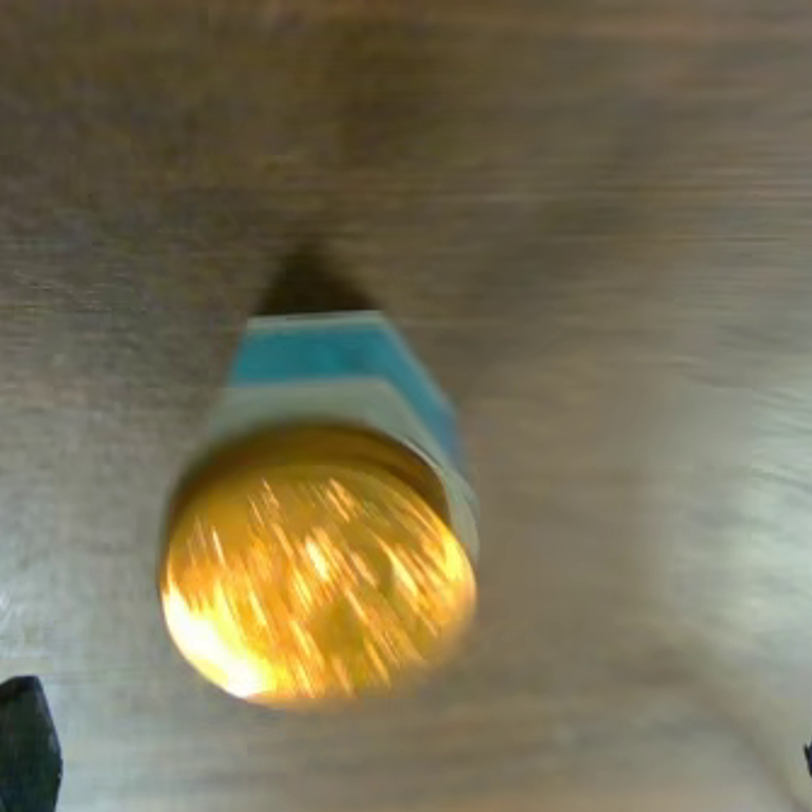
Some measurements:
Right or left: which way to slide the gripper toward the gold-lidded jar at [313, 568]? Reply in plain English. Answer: Relative to the end effector, the gold-lidded jar at [313, 568] falls on the left.
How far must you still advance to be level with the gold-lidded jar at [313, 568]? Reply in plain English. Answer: Along the tool axis, the gold-lidded jar at [313, 568] sits beyond the tool tip by 0.4 in.
